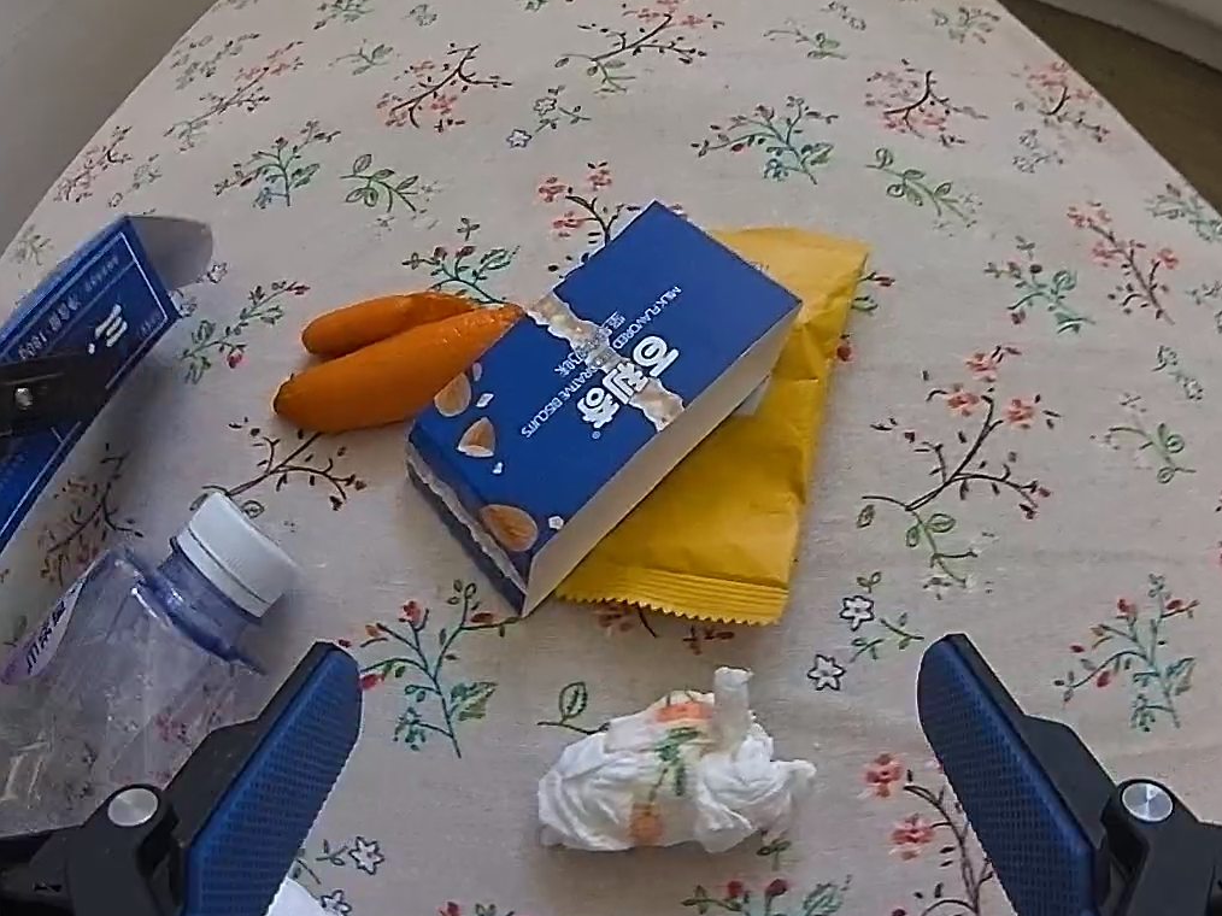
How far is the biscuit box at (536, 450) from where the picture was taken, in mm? around 180 mm
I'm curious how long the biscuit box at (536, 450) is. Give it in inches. around 4.0 in
